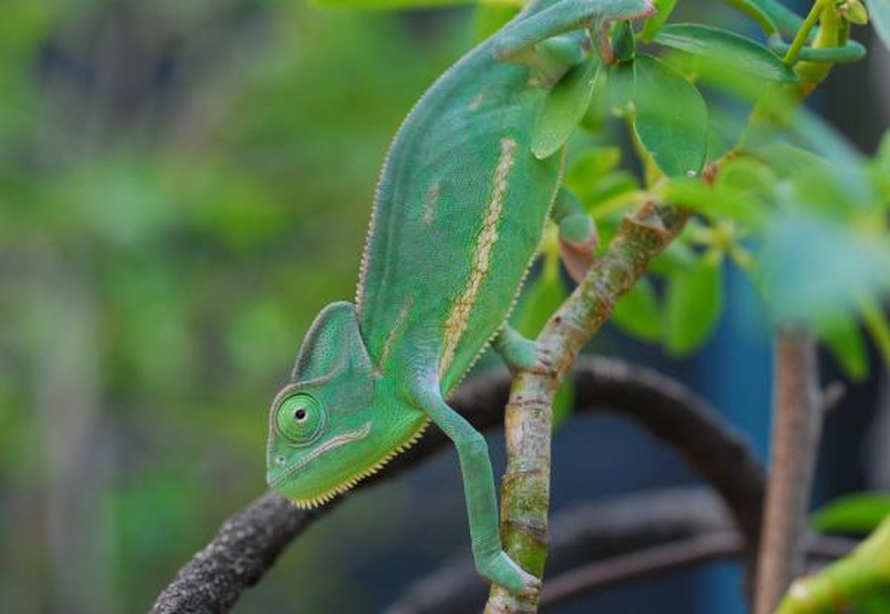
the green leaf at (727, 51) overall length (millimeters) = 34
